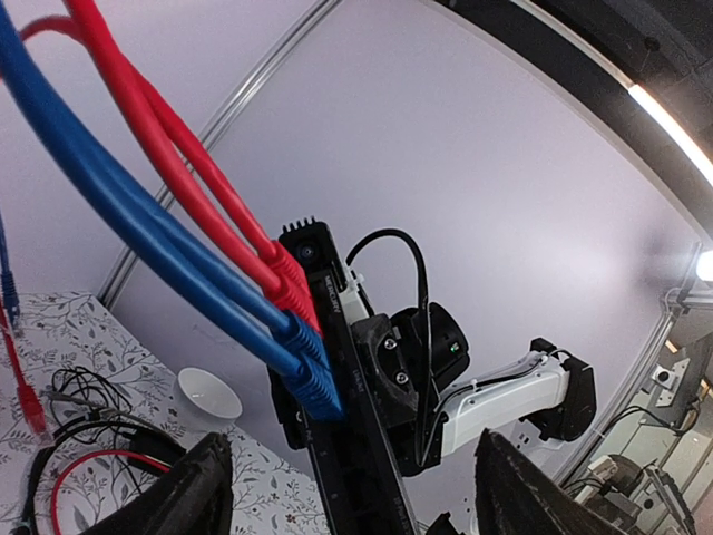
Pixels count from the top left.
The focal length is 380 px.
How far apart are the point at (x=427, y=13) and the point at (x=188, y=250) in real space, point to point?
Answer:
887 mm
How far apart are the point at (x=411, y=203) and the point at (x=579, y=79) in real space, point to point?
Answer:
2161 mm
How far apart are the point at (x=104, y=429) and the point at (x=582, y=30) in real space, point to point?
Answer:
2336 mm
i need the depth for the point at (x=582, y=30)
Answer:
1469 mm
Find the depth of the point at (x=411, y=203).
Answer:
708 mm
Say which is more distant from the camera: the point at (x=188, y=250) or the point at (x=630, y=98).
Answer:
the point at (x=630, y=98)
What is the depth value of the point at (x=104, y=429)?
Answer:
380 mm
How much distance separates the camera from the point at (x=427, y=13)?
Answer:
727 mm
